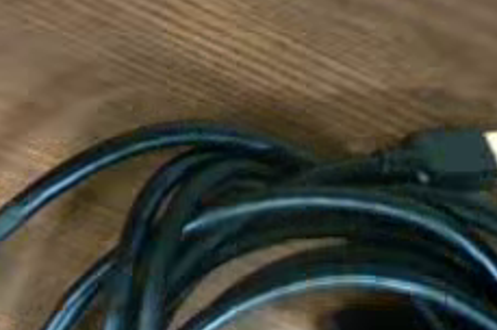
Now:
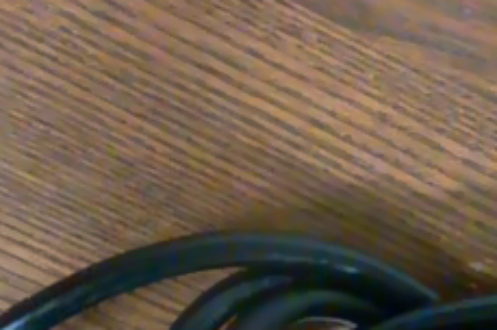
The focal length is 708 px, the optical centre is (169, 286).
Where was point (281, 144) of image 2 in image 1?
[212, 67]
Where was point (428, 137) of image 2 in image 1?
[314, 58]
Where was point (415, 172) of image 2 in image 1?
[306, 82]
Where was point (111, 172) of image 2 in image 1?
[94, 91]
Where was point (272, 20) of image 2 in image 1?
out of view
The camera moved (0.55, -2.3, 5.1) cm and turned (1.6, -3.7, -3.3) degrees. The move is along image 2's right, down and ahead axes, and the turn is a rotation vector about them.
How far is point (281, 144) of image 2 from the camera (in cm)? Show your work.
Match in image 1: (212, 67)
Lens distortion: small
Without the rotation = (212, 67) rotated by (-1.6, 3.7, 3.3) degrees = (270, 91)
Parallax in y = 91 - 144 = -53 px
Pixels from centre = 91 - 286 = -195 px
Depth = (focal length · move down - pixels from centre · move ahead) / parallax = (708 · (-2.3) - (-195) · 5.1) / (-53) = (-1628.4 - (-994.5)) / (-53) = -633.9 / (-53) = 12.0 cm
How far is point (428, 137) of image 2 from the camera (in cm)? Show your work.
Match in image 1: (314, 58)
Lens distortion: small
Without the rotation = (314, 58) rotated by (-1.6, 3.7, 3.3) degrees = (373, 86)
Parallax in x = 373 - 428 = -55 px
Pixels from centre = 373 - 169 = 204 px
Depth = (focal length · move right - pixels from centre · move ahead) / parallax = (708 · 0.55 - 204 · 5.1) / (-55) = (389.4 - 1040.4) / (-55) = -651 / (-55) = 11.8 cm
